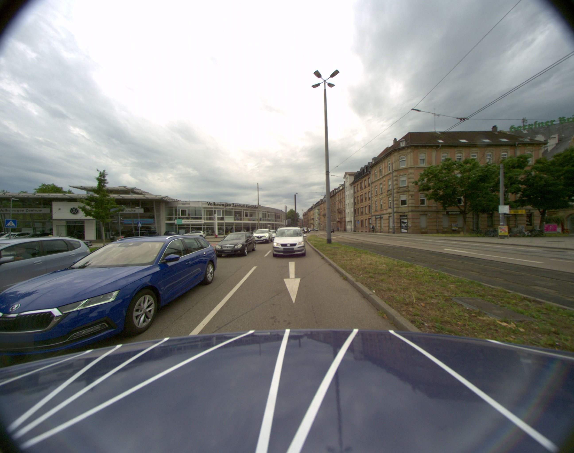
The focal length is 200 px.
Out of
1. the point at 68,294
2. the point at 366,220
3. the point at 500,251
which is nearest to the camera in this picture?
the point at 68,294

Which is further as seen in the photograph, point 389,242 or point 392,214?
point 392,214

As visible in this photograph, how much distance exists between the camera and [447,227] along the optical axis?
35378 millimetres

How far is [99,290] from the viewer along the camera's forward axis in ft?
9.28

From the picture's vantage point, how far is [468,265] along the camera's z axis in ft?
26.3

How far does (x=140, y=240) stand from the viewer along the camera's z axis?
3291 cm

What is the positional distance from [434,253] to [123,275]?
13.6m

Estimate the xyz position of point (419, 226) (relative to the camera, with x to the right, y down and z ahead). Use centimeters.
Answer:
(2282, -38, 3499)

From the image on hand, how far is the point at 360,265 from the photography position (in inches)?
314

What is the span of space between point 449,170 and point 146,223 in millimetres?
54213

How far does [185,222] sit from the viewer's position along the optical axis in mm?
38775

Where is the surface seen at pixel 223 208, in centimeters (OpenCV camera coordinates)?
(-1391, -431, 4358)

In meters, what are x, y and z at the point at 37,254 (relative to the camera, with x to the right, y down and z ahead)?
(-7.17, 0.72, 5.77)

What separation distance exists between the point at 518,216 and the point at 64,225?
75.5m

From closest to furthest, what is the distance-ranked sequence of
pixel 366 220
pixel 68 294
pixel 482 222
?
pixel 68 294, pixel 482 222, pixel 366 220

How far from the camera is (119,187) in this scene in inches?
1541

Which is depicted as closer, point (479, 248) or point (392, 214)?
point (479, 248)

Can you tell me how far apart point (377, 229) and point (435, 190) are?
638 inches

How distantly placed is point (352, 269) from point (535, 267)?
674 centimetres

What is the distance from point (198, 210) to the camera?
43.3 meters

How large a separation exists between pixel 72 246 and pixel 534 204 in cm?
4707

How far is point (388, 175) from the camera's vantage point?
3929 centimetres

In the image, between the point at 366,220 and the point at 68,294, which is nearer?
the point at 68,294
